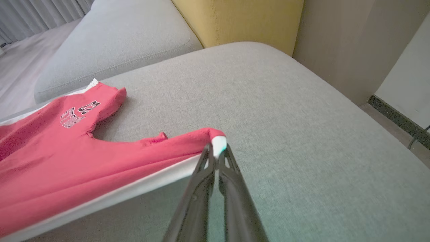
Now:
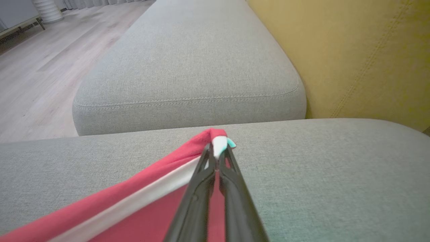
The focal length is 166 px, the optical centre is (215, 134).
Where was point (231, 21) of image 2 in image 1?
[145, 10]
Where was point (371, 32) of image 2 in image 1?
out of view
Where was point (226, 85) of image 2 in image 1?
[137, 51]
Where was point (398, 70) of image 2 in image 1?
[229, 8]
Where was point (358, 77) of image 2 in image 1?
[212, 20]
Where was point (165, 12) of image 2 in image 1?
[93, 17]
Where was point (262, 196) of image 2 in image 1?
[137, 81]
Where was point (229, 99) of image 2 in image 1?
[141, 59]
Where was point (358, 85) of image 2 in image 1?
[215, 26]
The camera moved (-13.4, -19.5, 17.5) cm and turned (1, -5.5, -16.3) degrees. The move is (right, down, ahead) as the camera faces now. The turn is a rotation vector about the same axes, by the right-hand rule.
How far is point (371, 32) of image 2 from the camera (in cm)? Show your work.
Same point in image 1: out of view, so can't triangulate
Depth by eye ~ 24.9 cm
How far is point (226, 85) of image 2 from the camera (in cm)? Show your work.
Same point in image 1: (137, 51)
Lens distortion: small
Corrected for the turn = (137, 51) rotated by (-1, 5.5, 16.3) degrees = (181, 42)
Shift in x = 181 - 226 = -45 px
Pixels from centre = 181 - 215 = -34 px
Depth = (focal length * move right - pixels from centre * move ahead) / shift = (166 * (-13.4) - (-34) * 17.5) / (-45) = (-2224.4 - (-595)) / (-45) = -1629.4 / (-45) = 36.2 cm
